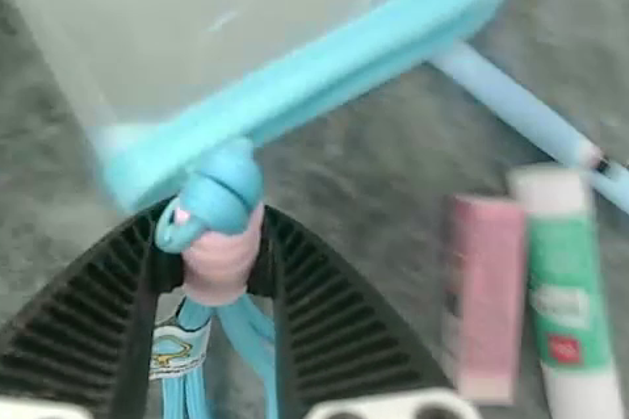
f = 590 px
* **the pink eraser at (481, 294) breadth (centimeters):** 2
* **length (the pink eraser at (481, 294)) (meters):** 0.06
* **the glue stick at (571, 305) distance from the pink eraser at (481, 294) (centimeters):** 3
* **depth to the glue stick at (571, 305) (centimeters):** 17
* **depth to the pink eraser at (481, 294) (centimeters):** 17
